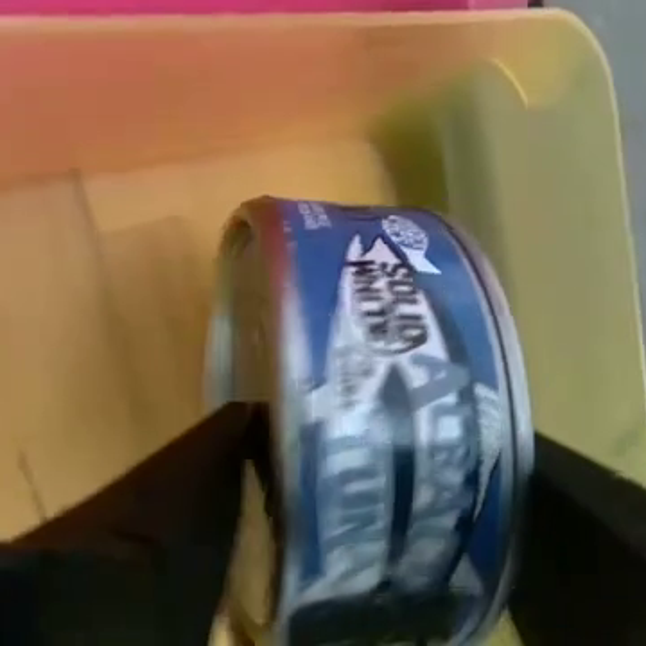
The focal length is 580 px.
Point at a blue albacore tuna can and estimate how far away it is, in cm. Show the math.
Pixel: (363, 334)
Endpoints: (272, 421), (530, 418)
Size in the image = √((530 - 272)² + (421 - 418)²) = 258 px
True size ≈ 3.5 cm
Depth = focal length · true size / size in the image = 580 · 3.5 / 258 = 7.9 cm
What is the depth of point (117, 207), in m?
0.139
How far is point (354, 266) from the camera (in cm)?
7.9
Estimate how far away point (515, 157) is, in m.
0.144
